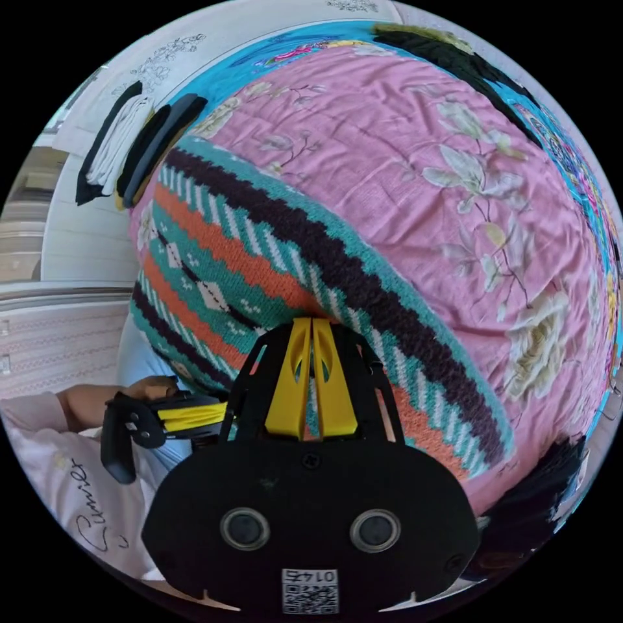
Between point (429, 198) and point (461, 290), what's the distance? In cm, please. 10.4 centimeters or so.
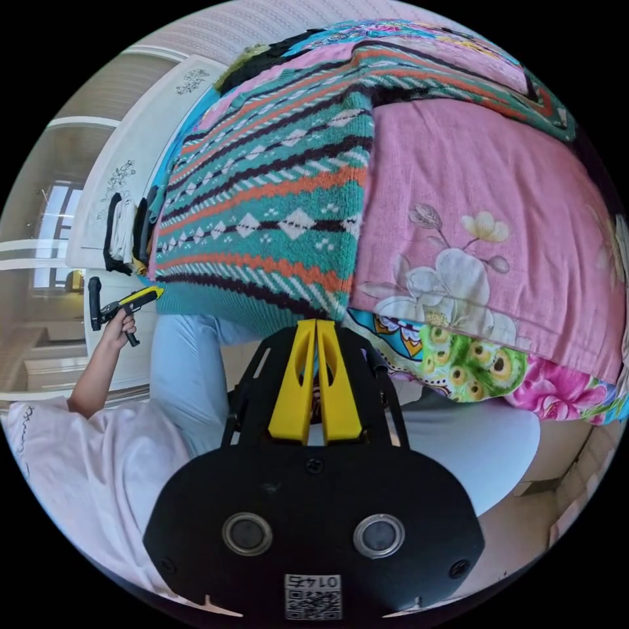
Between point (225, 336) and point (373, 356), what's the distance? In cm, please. 48.4 centimeters or so.
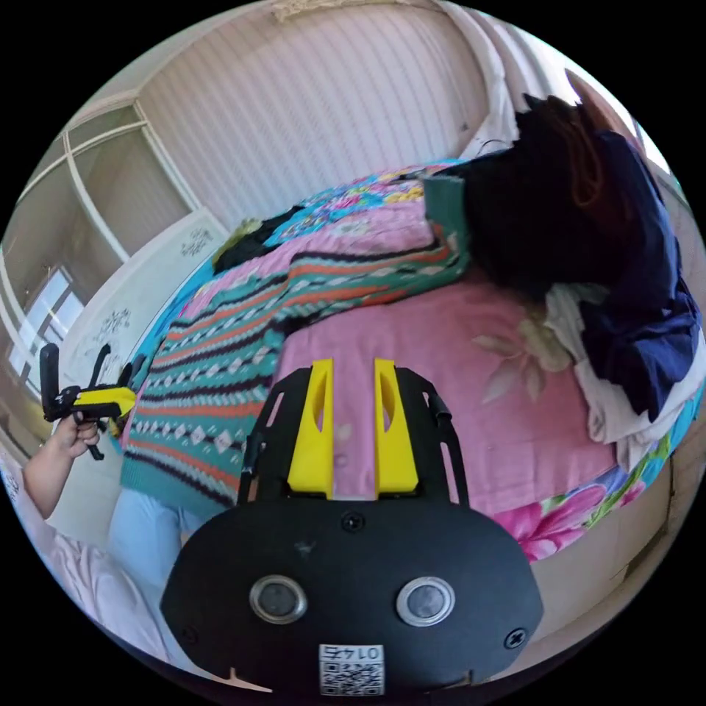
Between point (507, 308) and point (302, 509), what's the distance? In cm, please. 35.9 centimeters or so.
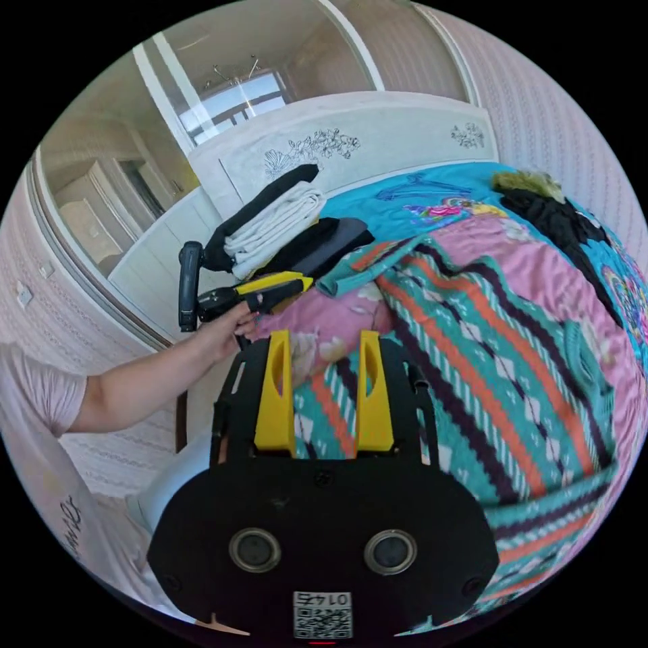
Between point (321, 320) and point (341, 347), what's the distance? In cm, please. 6.3 centimeters or so.
